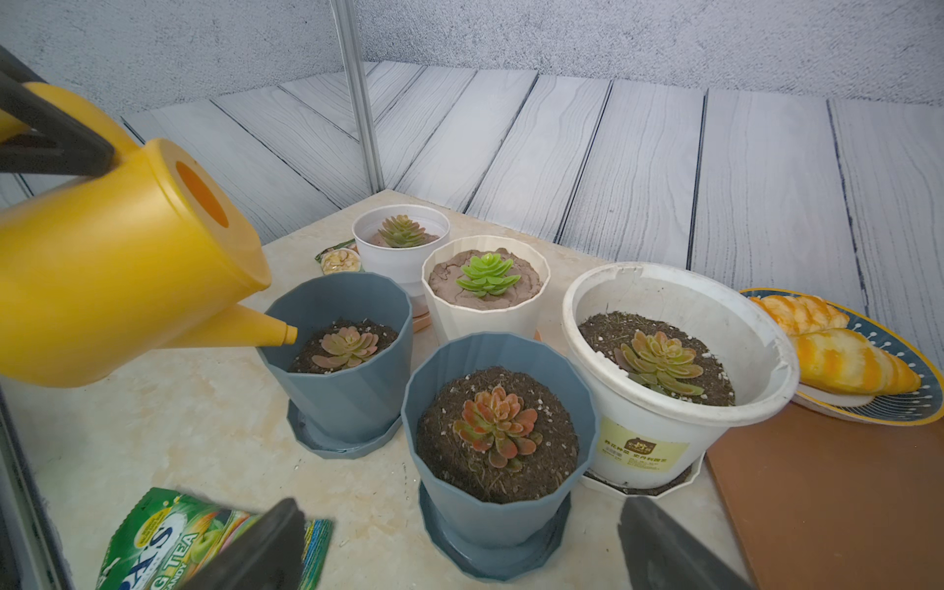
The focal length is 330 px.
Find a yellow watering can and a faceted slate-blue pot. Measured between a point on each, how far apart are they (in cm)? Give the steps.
Yellow watering can: pixel (132, 259), depth ≈ 17.1 cm
Faceted slate-blue pot: pixel (477, 519), depth ≈ 20.1 cm
Gap in the image plane ≈ 22.9 cm
Depth gap = 20.1 - 17.1 = 3.0 cm
Total distance = √(gap in the image plane² + depth gap²) = √(22.9² + 3.0²) = 23.1 cm
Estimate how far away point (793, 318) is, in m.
0.39
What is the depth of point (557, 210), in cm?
63.1
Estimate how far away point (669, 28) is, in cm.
43.6
